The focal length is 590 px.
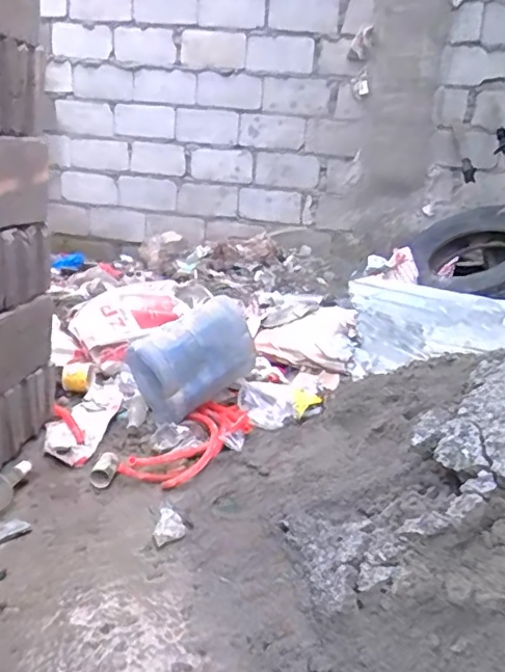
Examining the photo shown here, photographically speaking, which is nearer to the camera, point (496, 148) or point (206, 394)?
point (206, 394)

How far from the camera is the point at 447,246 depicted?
9.124ft

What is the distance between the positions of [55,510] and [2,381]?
12.31 inches

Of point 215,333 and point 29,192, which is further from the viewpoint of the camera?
point 215,333

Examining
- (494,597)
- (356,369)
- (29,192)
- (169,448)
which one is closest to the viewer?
(494,597)

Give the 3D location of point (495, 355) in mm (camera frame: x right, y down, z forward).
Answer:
(587, 48, 1426)

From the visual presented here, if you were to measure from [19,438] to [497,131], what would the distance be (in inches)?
90.87

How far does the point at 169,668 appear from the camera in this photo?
0.950 m

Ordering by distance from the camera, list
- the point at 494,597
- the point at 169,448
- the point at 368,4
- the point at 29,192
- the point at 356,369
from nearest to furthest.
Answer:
the point at 494,597 < the point at 29,192 < the point at 169,448 < the point at 356,369 < the point at 368,4

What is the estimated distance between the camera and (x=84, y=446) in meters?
1.520

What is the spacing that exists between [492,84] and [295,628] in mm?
2361

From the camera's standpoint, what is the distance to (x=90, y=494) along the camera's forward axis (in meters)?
1.380

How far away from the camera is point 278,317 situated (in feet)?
6.744

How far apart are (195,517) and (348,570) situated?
0.439 m

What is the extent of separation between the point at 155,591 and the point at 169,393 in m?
0.601

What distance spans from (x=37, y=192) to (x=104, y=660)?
97.7 centimetres

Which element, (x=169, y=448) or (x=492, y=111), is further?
(x=492, y=111)

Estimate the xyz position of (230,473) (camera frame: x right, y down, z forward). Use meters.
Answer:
(-0.055, 0.338, 1.440)

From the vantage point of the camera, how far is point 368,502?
1212mm

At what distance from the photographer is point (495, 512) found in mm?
1008

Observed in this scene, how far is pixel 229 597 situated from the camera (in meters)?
1.104

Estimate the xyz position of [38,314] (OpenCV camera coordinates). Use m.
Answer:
(-0.537, -0.055, 1.466)

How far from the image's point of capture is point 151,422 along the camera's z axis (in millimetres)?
1674
